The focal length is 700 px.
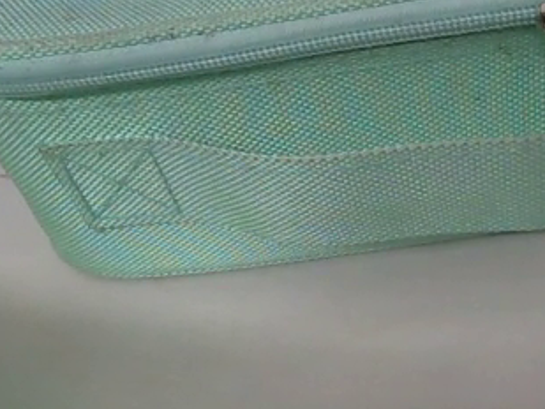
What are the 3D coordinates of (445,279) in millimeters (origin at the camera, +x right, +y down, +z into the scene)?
(53, 23, 206)

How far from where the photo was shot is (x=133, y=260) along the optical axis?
8.93 inches

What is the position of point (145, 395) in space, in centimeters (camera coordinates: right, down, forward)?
(-3.6, 5.5, 20.4)

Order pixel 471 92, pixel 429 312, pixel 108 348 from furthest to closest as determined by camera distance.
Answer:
pixel 108 348
pixel 429 312
pixel 471 92

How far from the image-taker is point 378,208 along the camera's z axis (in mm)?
179

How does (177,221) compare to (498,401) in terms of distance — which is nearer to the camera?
(498,401)

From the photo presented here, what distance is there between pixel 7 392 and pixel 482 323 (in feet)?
0.467

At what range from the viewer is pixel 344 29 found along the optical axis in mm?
160

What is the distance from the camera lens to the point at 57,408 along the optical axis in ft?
0.683

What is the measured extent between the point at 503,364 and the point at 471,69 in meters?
0.080

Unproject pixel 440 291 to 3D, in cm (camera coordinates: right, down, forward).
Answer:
(5.0, 2.6, 20.4)

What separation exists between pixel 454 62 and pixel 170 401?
121mm

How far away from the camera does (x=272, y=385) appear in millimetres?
195

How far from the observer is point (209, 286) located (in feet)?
0.743

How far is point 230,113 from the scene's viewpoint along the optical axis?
6.95 inches

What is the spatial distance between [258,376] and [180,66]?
3.49 inches

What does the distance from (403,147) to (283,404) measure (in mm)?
79

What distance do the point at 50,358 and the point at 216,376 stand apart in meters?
0.056

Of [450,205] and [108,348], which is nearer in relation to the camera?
[450,205]

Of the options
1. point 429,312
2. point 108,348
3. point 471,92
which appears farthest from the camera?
point 108,348

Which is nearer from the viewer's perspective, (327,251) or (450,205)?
(450,205)

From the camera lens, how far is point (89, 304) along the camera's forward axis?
234 millimetres

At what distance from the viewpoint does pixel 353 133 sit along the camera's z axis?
17.9 centimetres
